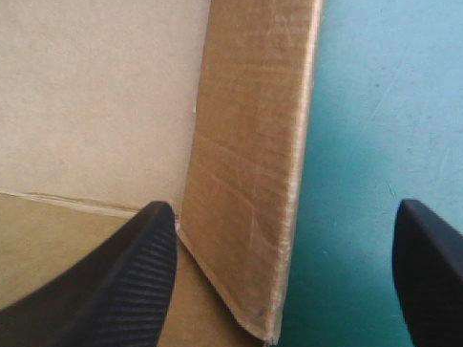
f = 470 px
How does the arm need to move the fingertips, in the gripper frame, to reach the box at pixel [143, 35] (centimetres)? No need to be exact.
Left 7 cm / up 2 cm / forward 14 cm.
